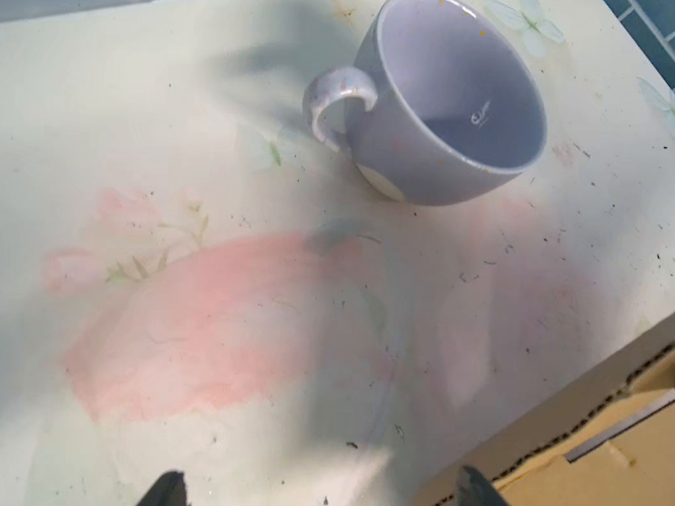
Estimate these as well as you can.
Could you tell me how far to the left or right the lavender mug located at 450,71 is from the fingers? Report lengths in centimetres. -> 9.2 centimetres to the right
In this picture, how far from the camera is the lavender mug located at 450,71? Report lengths in centimetres. -> 30.0 centimetres
Measure how far the lavender mug located at 450,71 sits above or below the gripper's centerline in the wrist view. Report lengths in centimetres. -> 4.4 centimetres up
